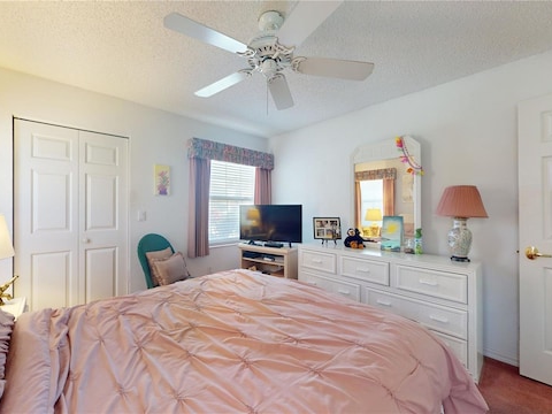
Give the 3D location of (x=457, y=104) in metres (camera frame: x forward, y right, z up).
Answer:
(2.60, 1.60, 0.92)

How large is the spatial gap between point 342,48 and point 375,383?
2.03m

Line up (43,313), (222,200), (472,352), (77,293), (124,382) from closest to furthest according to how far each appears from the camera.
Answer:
(124,382)
(43,313)
(472,352)
(77,293)
(222,200)

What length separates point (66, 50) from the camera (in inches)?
72.5

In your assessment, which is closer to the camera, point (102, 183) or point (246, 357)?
point (246, 357)

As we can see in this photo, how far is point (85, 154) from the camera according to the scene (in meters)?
2.51

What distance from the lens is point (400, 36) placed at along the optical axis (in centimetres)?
190

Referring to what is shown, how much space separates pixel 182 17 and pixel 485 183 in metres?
2.61

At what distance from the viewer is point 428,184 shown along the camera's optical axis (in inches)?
108

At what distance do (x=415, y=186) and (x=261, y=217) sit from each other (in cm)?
175

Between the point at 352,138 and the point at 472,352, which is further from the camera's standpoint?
the point at 352,138

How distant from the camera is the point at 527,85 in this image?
89.8 inches

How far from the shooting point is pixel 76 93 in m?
2.43

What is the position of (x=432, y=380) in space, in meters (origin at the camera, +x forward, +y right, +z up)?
(1.09, 0.59, -0.66)

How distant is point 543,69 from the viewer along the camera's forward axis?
87.3 inches

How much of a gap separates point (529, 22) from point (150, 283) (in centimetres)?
360

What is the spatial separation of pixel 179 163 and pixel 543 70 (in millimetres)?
3368

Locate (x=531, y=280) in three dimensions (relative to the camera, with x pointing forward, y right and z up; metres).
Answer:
(2.17, 1.85, -0.54)

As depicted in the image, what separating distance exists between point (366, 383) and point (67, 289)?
2.73 meters

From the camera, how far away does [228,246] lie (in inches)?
149

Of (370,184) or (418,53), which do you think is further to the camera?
(370,184)

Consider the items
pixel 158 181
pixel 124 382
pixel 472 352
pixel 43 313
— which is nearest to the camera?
pixel 124 382

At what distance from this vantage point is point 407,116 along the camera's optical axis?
9.47 ft
